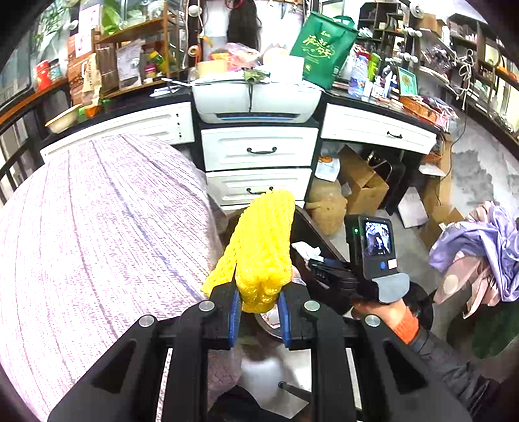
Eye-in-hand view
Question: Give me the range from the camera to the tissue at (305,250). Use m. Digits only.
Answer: 0.344

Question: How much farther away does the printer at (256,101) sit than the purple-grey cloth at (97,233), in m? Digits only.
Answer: 0.345

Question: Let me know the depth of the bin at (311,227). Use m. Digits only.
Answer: 0.427

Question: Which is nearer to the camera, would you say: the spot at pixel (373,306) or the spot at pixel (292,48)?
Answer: spot at pixel (373,306)

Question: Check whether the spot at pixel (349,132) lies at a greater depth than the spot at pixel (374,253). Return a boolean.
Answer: True

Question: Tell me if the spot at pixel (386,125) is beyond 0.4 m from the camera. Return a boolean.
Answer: True

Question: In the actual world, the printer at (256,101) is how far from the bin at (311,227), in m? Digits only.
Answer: 0.404

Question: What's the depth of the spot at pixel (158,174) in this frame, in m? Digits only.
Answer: 0.259

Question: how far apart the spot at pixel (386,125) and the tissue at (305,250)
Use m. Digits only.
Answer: 0.738

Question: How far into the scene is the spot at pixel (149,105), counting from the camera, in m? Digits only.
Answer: 0.501

